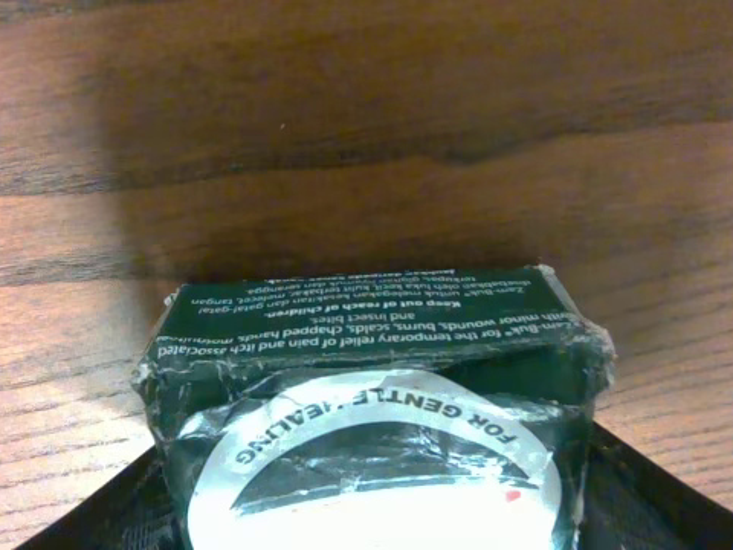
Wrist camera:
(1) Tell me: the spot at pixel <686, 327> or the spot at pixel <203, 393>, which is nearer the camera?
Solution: spot at pixel <203, 393>
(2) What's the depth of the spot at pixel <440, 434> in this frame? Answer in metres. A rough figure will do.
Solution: 0.07
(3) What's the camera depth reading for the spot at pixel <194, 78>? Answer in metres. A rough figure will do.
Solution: 0.07
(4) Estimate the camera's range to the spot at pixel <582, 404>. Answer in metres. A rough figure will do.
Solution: 0.07
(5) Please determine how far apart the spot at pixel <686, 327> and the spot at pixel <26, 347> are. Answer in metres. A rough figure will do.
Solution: 0.12
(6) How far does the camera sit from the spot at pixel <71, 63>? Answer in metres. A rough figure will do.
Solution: 0.07
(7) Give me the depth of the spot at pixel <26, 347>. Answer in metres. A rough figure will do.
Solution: 0.09
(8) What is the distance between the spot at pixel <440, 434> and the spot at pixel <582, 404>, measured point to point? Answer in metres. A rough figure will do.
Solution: 0.02
